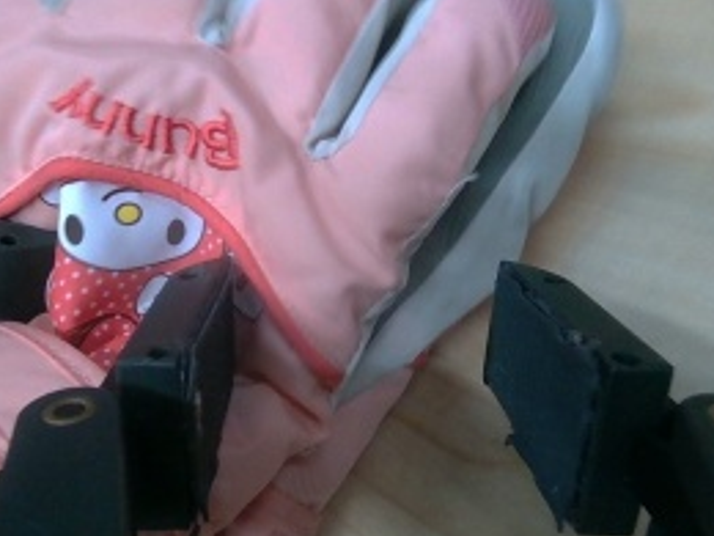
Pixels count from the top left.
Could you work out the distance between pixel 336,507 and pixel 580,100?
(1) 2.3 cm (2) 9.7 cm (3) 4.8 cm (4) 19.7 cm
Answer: 2
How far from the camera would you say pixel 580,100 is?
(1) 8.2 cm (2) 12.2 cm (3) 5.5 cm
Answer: 2
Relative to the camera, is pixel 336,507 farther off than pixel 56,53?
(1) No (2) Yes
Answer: 2
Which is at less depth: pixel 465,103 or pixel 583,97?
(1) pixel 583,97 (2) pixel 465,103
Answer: 2
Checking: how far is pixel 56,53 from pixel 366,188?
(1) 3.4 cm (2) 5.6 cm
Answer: 2
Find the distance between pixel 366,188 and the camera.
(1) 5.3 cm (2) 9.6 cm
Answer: 2
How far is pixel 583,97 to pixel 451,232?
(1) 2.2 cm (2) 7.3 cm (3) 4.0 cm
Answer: 3
